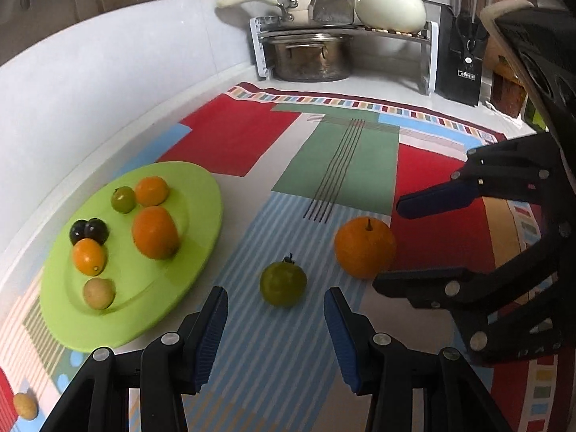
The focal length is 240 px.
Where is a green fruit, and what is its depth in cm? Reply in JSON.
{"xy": [283, 284], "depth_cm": 13.6}
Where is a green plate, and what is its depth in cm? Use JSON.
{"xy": [199, 183], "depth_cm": 22.1}
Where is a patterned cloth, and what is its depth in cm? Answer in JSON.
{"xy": [239, 399], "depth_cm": 11.2}
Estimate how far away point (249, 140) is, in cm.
29.9
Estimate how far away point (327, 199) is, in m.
0.207
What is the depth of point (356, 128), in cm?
29.1
